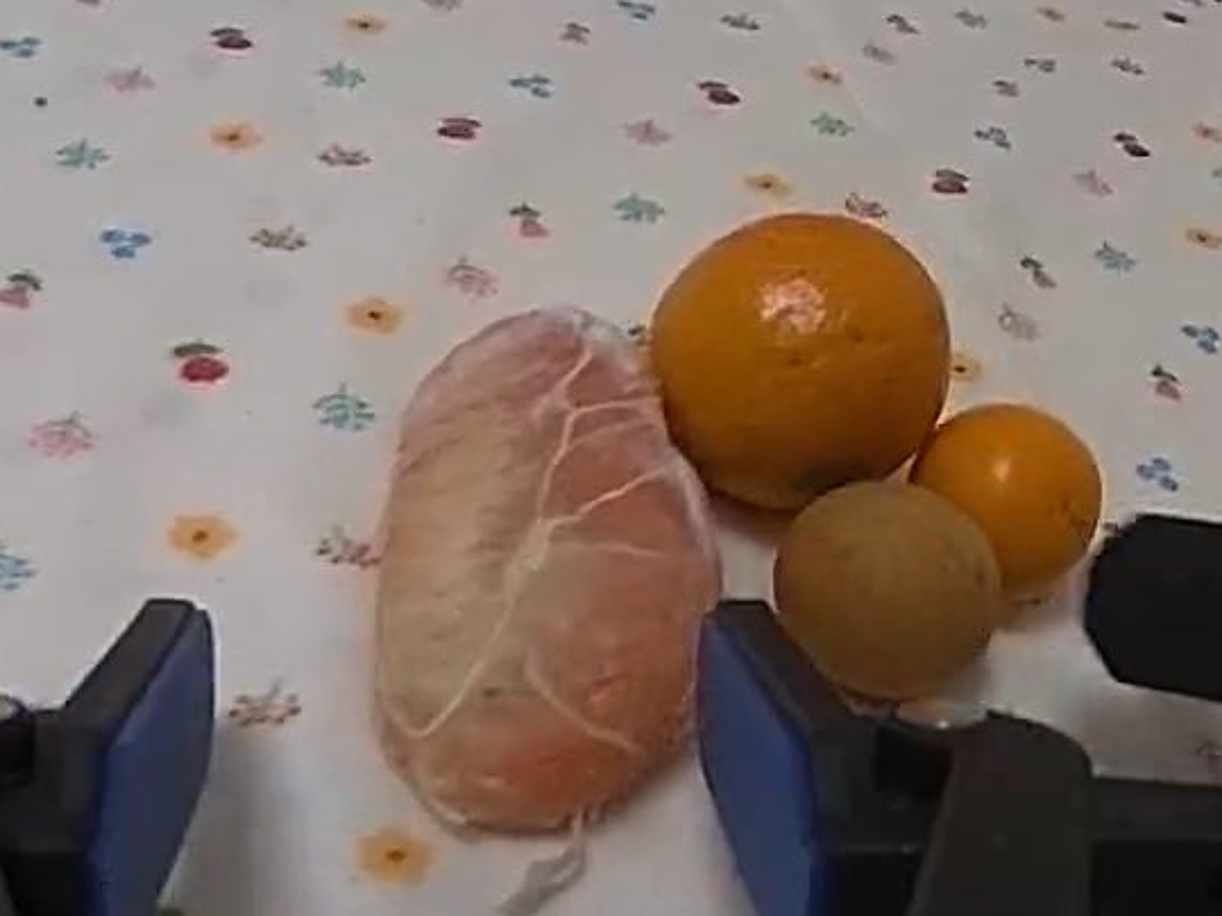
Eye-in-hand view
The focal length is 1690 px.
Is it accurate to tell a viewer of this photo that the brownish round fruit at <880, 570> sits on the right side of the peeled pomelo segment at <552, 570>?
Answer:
Yes.
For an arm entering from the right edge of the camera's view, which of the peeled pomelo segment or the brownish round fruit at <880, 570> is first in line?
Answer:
The brownish round fruit.
